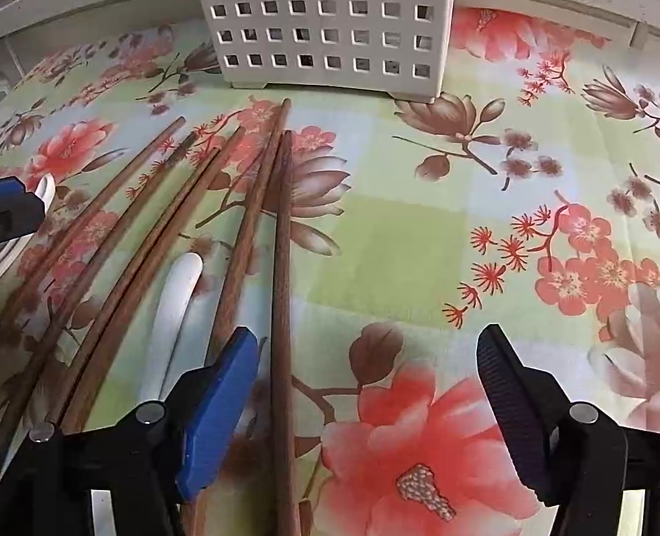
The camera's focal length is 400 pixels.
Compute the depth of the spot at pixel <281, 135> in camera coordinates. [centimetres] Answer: Maybe 20.6 centimetres.
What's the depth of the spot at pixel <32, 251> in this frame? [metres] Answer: That's 0.188 metres.
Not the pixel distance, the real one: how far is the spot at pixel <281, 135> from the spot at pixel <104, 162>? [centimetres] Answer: About 11.9 centimetres apart.
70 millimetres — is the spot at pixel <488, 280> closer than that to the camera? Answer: nope
